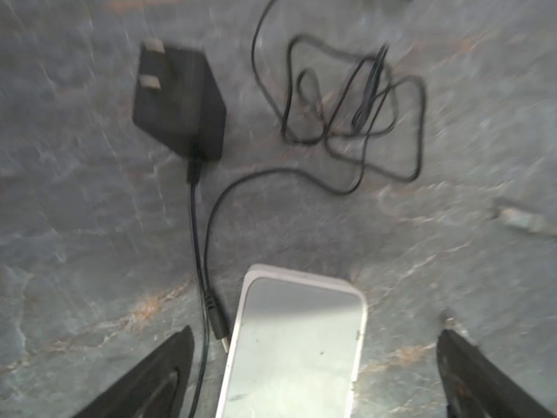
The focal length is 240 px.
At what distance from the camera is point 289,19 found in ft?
0.523

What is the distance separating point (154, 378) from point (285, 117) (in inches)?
5.23

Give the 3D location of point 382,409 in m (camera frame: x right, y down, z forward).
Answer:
(0.067, 0.120, 0.151)

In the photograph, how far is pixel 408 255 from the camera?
0.509 feet

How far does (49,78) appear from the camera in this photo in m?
0.155

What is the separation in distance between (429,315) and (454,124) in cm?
12.6

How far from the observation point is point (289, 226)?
154mm

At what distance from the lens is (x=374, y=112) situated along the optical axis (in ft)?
0.520

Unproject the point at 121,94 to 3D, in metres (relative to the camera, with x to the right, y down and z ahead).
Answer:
(-0.090, -0.063, 0.156)

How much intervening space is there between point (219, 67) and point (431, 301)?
0.198 metres

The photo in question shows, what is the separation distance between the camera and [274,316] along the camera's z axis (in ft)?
0.425

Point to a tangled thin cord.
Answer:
[368, 94]

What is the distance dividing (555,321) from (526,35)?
0.664 ft

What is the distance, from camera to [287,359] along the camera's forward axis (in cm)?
12.9

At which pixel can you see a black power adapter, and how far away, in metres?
(178,103), 0.106 metres

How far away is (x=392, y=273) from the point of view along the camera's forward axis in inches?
6.07
